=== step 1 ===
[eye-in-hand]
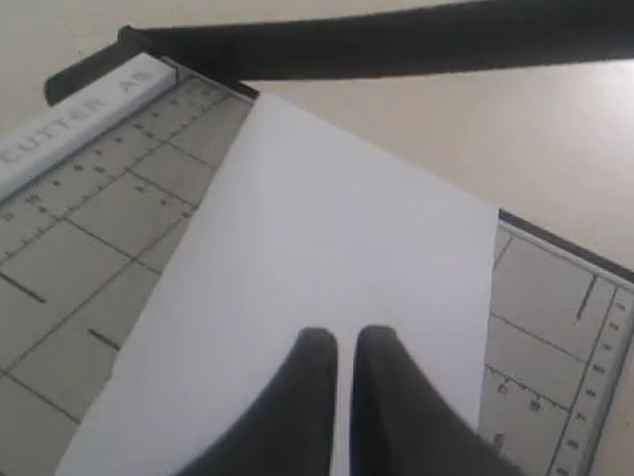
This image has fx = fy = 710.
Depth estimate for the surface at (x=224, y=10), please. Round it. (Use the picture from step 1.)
around 41 centimeters
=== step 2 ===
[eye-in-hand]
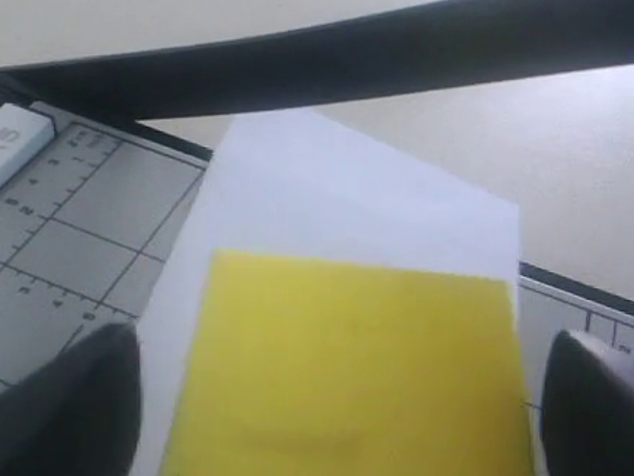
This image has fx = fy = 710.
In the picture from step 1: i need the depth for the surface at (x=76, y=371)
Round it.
around 20 centimeters
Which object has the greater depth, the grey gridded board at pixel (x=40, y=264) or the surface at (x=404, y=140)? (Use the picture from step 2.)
the surface at (x=404, y=140)
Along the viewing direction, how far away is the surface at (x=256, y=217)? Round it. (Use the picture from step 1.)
around 25 centimeters
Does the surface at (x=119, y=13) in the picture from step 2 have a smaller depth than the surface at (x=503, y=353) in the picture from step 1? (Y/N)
N
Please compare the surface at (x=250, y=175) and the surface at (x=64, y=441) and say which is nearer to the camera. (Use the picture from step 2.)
the surface at (x=64, y=441)
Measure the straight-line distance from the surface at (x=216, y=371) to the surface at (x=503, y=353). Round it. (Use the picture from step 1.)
around 9 centimeters
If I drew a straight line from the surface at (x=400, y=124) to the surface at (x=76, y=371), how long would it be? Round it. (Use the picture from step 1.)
around 21 centimeters
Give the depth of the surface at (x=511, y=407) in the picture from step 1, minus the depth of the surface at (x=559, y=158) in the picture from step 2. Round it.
-11 centimeters
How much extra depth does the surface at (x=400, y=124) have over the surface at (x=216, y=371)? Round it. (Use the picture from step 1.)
around 15 centimeters
